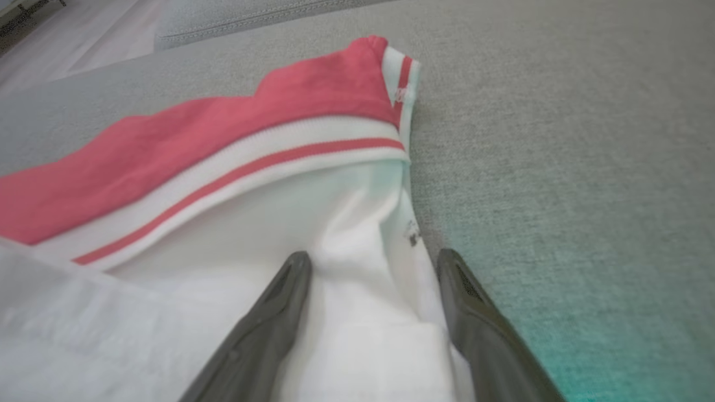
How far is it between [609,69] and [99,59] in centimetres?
183.5

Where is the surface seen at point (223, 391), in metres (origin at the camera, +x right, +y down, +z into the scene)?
(-0.027, 0.038, 0.061)

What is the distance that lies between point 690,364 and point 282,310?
10.2 cm

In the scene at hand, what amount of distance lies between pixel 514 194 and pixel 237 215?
3.62 inches

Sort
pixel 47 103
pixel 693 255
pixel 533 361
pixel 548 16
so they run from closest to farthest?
pixel 533 361, pixel 693 255, pixel 548 16, pixel 47 103

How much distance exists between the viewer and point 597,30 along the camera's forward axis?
166mm

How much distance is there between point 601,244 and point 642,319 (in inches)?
0.90

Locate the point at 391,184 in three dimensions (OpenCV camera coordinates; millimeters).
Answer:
(11, -5, 106)

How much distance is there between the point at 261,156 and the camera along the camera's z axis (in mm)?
104

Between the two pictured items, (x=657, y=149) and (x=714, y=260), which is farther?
(x=657, y=149)

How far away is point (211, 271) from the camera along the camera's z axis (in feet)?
0.351

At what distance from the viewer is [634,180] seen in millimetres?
101

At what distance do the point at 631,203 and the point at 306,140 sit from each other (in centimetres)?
10.5

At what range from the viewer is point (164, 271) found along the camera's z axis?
0.109 meters

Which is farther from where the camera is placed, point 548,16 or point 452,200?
point 548,16

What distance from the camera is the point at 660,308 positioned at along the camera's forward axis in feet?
0.250

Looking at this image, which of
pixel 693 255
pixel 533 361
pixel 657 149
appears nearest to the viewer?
pixel 533 361

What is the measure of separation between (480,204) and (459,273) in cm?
2.9

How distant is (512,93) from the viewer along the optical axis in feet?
0.458

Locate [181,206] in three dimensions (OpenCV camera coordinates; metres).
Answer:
(-0.058, 0.002, 0.107)

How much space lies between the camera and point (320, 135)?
106 millimetres

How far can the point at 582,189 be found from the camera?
0.102m
